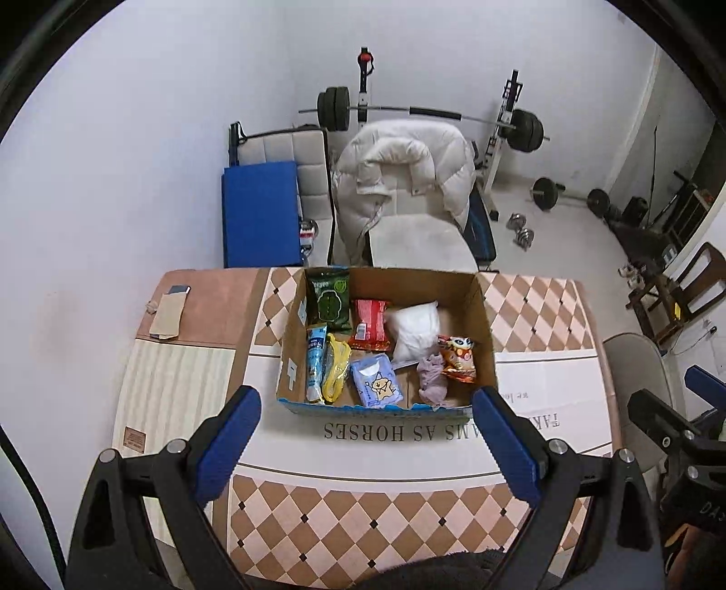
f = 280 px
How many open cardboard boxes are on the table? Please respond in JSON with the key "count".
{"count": 1}
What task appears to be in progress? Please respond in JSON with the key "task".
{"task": "picking items from or placing items into a cardboard box"}
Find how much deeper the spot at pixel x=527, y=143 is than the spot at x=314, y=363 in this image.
I'd say 842 millimetres.
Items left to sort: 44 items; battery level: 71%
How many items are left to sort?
There are 44 items left to sort.
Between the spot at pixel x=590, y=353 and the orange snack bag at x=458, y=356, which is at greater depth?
It's the spot at pixel x=590, y=353.
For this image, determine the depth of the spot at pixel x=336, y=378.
443 millimetres, roughly.
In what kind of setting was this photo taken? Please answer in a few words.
A room with gym equipment
